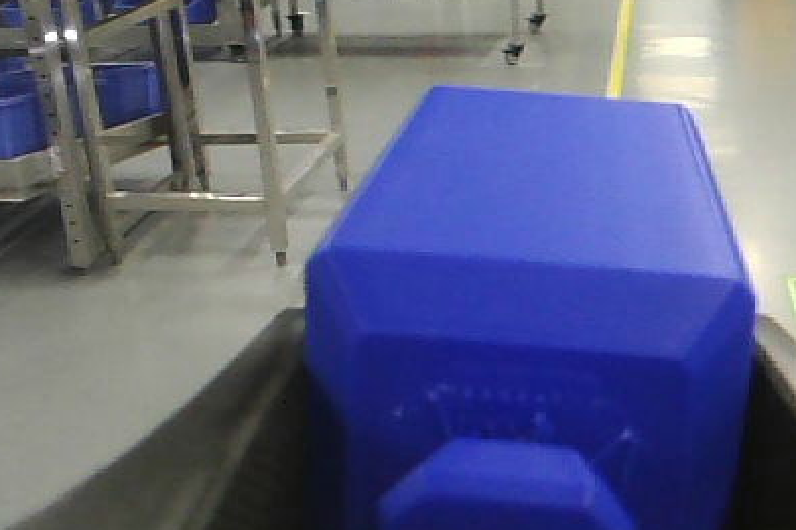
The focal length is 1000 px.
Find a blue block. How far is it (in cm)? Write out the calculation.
Position in the image: (520, 271)
Edges: (306, 369), (751, 372)
Size in the image = √((751 - 306)² + (372 - 369)²) = 445 px
Physical size ≈ 4.4 cm
Distance from the camera = focal length · physical size / size in the image = 1000 · 4.4 / 445 = 9.9 cm
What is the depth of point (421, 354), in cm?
9.3
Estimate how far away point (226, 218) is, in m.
3.06
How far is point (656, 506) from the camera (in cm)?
9.1
